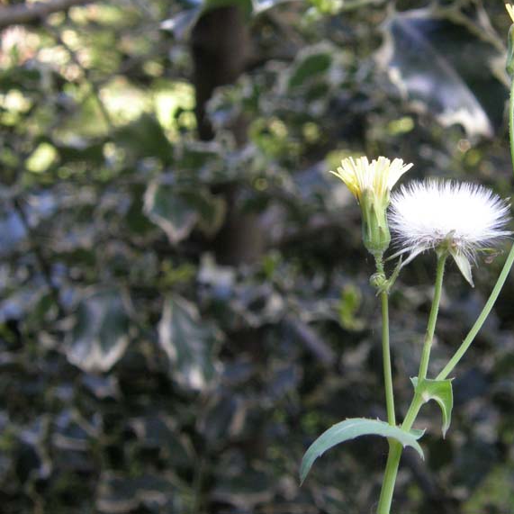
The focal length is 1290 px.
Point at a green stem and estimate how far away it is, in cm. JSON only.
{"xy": [503, 273], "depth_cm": 22.0}
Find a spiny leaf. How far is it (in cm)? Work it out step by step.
Pixel: (356, 432)
Edge pixels: (307, 448), (423, 431)
Size in the image = sqrt((423 - 307)^2 + (448 - 431)^2) = 117 px
True size: about 2.0 cm
Distance from the camera = focal length * true size / size in the image = 1290 * 2.0 / 117 = 22.1 cm
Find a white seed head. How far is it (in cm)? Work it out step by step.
Pixel: (446, 217)
Edge pixels: (389, 215), (508, 219)
Size in the image = sqrt((508 - 389)^2 + (219 - 215)^2) = 119 px
True size: about 2.3 cm
Distance from the camera = focal length * true size / size in the image = 1290 * 2.3 / 119 = 24.9 cm
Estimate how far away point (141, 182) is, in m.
0.52
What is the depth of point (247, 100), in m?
0.53
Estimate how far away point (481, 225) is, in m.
0.24
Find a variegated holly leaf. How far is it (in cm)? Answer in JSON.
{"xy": [220, 0], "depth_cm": 39.2}
